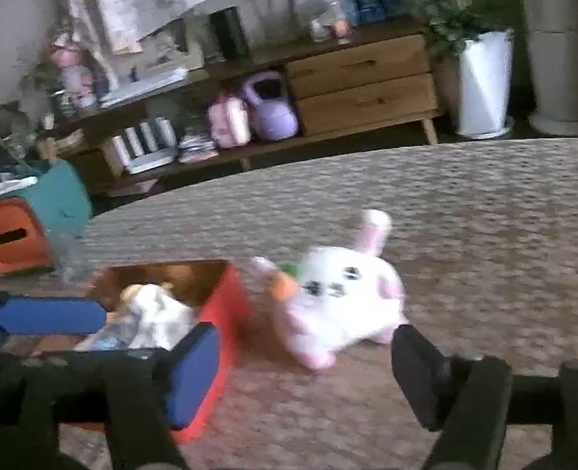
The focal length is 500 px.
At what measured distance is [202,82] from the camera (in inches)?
72.19

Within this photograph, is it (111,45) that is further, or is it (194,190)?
(111,45)

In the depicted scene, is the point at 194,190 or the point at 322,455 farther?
the point at 194,190

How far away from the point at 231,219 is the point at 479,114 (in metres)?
1.352

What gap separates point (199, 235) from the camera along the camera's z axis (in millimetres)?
704

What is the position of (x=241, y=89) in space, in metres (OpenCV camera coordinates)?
(-0.189, -0.565, 1.869)

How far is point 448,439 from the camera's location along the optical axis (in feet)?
0.217

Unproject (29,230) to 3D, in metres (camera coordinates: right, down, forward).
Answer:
(-0.402, -0.004, 0.696)

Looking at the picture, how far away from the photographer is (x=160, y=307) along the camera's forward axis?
464mm

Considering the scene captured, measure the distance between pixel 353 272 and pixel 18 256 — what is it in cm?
59.4

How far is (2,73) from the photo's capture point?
2.174 m

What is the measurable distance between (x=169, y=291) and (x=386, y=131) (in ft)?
4.984

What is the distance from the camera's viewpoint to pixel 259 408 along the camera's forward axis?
0.402 meters

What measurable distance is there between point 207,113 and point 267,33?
44.9 cm

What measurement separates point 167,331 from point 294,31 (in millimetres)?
1790

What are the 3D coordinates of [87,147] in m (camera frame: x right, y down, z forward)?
(-0.896, -0.379, 2.049)

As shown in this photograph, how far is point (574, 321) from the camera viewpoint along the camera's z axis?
14.53 inches

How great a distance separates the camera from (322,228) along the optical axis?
0.627 metres

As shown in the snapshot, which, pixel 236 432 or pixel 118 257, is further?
pixel 118 257

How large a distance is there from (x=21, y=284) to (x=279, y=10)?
5.293 feet

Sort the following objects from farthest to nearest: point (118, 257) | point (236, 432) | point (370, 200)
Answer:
point (118, 257) > point (370, 200) > point (236, 432)

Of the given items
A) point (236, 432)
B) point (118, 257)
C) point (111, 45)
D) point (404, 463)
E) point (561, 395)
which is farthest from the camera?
point (111, 45)

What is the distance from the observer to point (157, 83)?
190.4 centimetres
